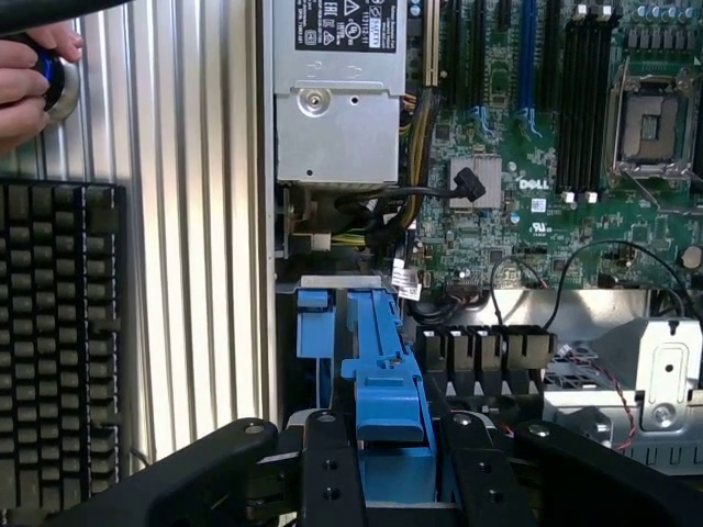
Query: For this photo, is the round knob @ 60,92 or pixel 481,466 closer to the camera?
Result: Pixel 481,466 is closer.
Query: Distance of pixel 610,262 relative to the black keyboard @ 55,351? (Unit: inches)
Result: approx 19.5 inches
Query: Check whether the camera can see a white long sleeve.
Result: Nope.
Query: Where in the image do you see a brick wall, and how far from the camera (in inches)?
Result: The camera can't see the brick wall from here.
